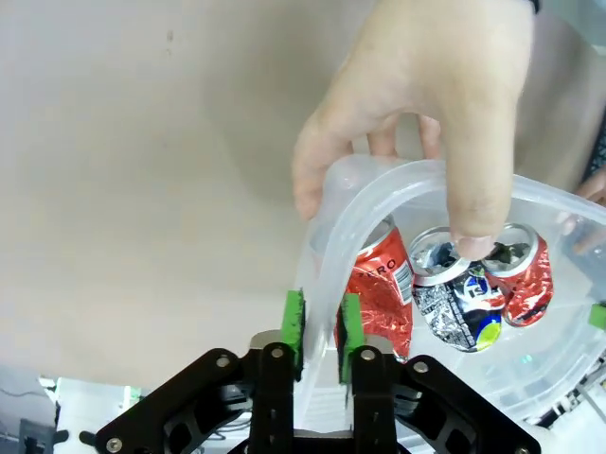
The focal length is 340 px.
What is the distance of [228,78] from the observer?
253 mm

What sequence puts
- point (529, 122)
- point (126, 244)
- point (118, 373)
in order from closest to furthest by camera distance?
point (126, 244) < point (529, 122) < point (118, 373)

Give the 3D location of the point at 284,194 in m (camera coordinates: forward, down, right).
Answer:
(0.316, -0.035, -0.017)

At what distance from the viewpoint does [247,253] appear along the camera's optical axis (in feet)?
1.109

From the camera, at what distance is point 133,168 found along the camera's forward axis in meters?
0.270

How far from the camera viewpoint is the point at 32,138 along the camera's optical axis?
0.751ft

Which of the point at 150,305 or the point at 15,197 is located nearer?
the point at 15,197

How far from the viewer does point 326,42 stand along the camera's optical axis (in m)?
0.254

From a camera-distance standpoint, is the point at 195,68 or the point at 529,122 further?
the point at 529,122

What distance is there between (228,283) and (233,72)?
20.8 cm

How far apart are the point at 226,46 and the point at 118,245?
0.208 metres

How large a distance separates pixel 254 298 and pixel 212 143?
0.175 meters

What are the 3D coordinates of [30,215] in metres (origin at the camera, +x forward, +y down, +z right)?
(0.261, -0.017, -0.267)

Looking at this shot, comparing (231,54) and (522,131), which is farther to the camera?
(522,131)

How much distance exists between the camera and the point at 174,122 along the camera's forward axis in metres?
0.260

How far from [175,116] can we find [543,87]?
1.332 feet

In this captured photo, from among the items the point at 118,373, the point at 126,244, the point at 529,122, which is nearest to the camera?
the point at 126,244

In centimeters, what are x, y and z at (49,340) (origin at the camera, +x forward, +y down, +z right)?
(33.5, 13.6, -32.0)

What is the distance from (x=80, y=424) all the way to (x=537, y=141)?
782 mm

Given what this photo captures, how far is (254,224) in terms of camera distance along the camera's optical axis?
0.324 m

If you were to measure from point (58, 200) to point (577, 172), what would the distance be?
0.660 metres

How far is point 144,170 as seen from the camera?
27.4 cm

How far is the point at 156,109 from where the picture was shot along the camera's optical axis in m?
0.251
